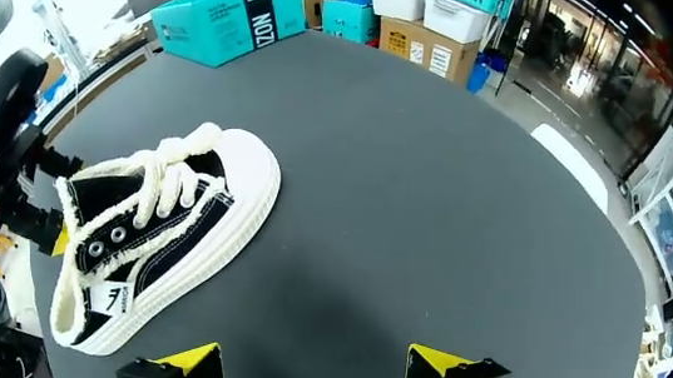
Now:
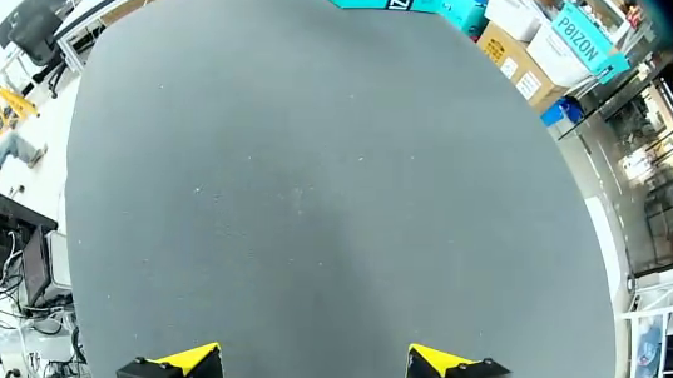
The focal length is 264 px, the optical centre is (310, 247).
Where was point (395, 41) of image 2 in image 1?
[273, 74]
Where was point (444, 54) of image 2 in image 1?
[324, 63]
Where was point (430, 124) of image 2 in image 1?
[313, 132]
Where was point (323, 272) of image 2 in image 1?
[228, 308]
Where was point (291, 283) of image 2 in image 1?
[202, 326]
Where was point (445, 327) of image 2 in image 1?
[381, 325]
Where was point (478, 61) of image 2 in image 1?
[361, 55]
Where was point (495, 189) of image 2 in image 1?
[403, 161]
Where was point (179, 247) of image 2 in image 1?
hidden
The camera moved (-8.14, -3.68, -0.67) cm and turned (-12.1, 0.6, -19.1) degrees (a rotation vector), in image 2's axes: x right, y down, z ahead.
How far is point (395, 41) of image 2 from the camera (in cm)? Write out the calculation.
Match in image 1: (273, 74)
Lens distortion: too large to triangulate
Depth ≈ 28.3 cm
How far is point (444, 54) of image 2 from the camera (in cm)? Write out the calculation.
Match in image 1: (324, 63)
Lens distortion: too large to triangulate
Depth ≈ 28.8 cm
